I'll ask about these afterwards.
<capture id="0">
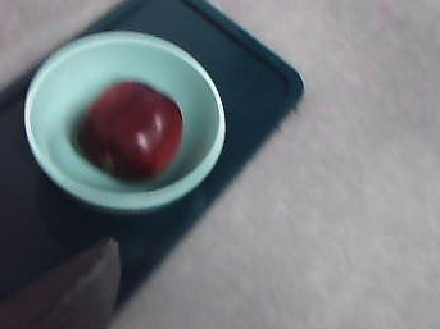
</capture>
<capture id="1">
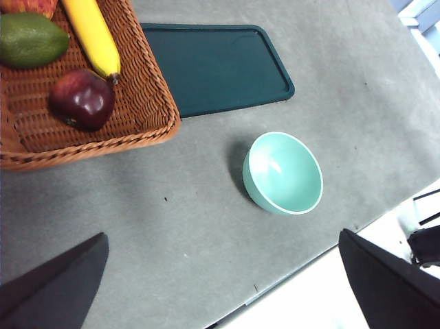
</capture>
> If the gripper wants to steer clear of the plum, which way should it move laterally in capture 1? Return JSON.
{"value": "right"}
